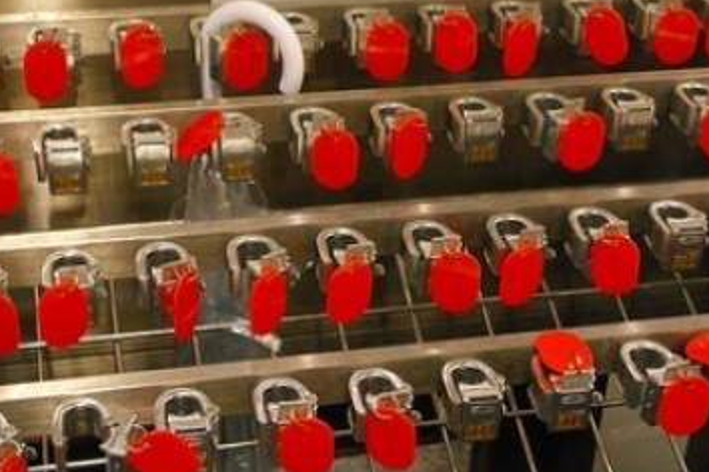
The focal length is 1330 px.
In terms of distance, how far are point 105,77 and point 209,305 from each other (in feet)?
1.00

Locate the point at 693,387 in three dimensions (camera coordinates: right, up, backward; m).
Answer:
(0.30, -0.14, -1.20)

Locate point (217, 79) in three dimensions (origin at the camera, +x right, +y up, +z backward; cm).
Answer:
(-15, 17, -144)

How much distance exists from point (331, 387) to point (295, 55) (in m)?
0.37

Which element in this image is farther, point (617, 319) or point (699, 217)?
point (617, 319)

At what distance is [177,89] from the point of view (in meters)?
1.60

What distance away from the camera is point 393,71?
1439 millimetres

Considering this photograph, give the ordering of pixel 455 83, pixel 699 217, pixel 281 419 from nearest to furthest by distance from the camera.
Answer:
pixel 281 419 → pixel 699 217 → pixel 455 83

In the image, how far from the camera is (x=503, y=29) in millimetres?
1481

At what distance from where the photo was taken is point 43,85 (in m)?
1.35

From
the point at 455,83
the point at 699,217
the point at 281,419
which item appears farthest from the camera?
the point at 455,83

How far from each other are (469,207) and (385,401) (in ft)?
0.90

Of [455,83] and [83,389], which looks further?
[455,83]

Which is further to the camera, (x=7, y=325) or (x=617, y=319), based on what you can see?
(x=617, y=319)

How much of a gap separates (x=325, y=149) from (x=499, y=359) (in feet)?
0.90

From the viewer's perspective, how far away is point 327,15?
1.49 m

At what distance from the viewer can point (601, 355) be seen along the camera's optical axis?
1.25 meters

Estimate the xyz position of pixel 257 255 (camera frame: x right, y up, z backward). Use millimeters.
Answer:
(-92, -18, -1254)

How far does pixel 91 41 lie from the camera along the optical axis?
1443 mm

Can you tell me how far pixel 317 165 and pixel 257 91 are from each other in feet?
0.98

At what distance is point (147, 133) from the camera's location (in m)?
1.31

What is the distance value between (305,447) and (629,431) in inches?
37.3

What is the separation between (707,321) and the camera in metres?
1.27
